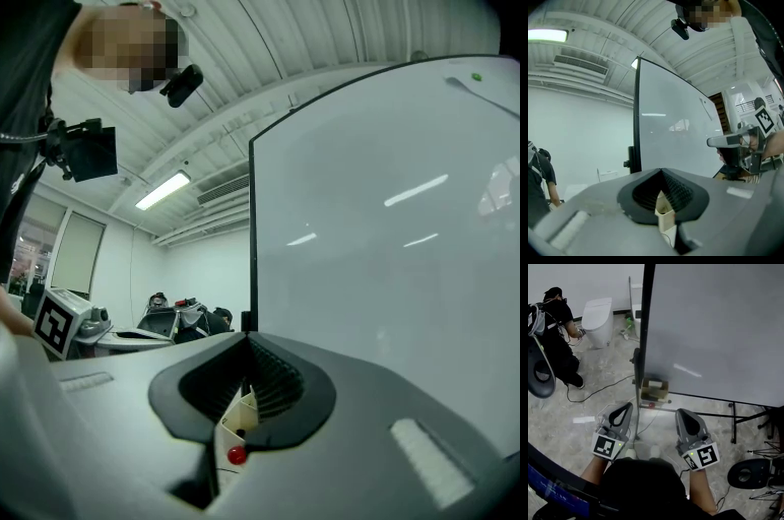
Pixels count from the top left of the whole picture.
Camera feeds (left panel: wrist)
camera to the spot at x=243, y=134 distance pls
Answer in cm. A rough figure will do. 126
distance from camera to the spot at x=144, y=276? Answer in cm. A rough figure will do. 281
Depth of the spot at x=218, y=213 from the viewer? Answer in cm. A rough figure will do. 217
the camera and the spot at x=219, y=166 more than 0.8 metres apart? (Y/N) Y.
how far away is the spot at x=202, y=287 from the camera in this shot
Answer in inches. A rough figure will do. 106
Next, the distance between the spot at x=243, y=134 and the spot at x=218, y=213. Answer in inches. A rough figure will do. 46
